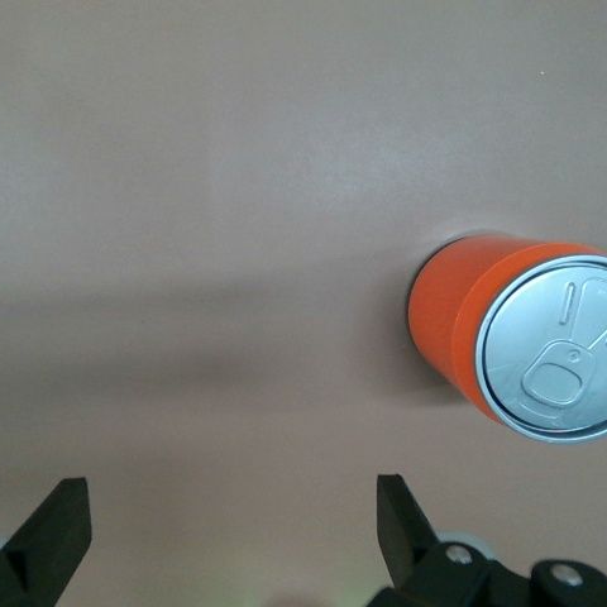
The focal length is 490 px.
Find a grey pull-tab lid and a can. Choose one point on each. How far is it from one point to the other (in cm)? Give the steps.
Grey pull-tab lid: at (573, 338), depth ≈ 41.1 cm
Can: at (548, 331), depth ≈ 41.1 cm
Difference across the image ≈ 2.2 cm
Depth difference = 41.1 − 41.1 = 0.0 cm
Distance = √(difference across the image² + depth difference²) = √(2.2² + 0.0²) = 2.2 cm
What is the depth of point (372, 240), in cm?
59.8
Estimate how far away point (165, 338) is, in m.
0.634
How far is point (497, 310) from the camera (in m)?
0.411
